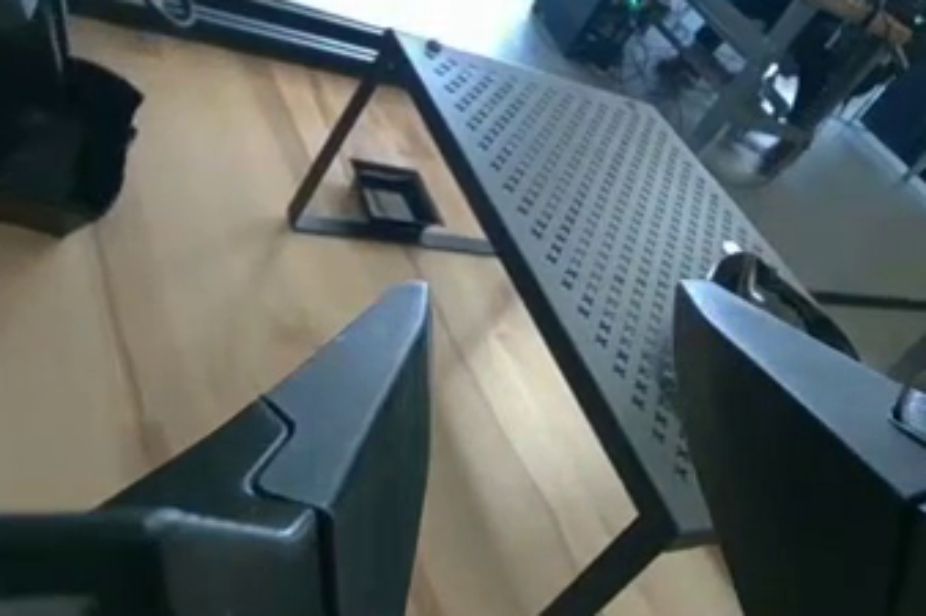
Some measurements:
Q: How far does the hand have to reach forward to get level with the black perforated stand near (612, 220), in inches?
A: 13.4 in
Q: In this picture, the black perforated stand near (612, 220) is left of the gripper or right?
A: right
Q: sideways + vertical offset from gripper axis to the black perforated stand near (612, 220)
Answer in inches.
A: 2.1 in to the right; 5.2 in down
